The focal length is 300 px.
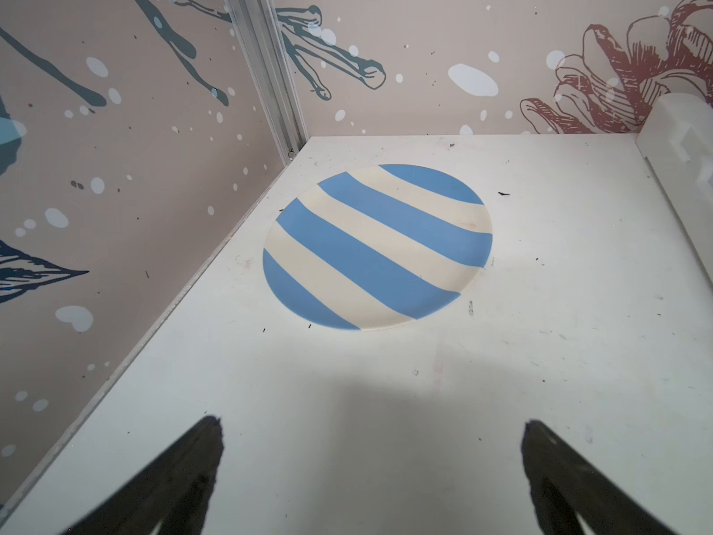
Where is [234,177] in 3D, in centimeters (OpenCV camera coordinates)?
(-15.9, -11.1, 40.1)

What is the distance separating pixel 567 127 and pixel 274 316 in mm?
406

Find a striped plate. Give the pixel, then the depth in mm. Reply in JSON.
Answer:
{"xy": [378, 246], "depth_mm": 262}

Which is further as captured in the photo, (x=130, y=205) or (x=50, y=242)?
(x=130, y=205)

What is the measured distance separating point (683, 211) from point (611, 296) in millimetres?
100

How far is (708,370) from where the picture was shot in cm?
15.6

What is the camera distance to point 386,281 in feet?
0.770

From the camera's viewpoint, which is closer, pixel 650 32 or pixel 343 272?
pixel 343 272

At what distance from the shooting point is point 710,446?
136mm

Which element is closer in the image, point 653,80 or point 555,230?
point 555,230

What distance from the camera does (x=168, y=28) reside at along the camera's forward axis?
30.3 cm

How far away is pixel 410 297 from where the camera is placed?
8.69 inches

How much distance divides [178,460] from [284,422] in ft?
0.371

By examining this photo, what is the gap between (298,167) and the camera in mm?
390

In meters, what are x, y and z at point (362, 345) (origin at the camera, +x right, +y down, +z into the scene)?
(0.004, 0.050, 0.208)

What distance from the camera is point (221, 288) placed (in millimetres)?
271

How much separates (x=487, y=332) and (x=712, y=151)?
0.694 feet

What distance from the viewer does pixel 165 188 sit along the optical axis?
0.318 meters
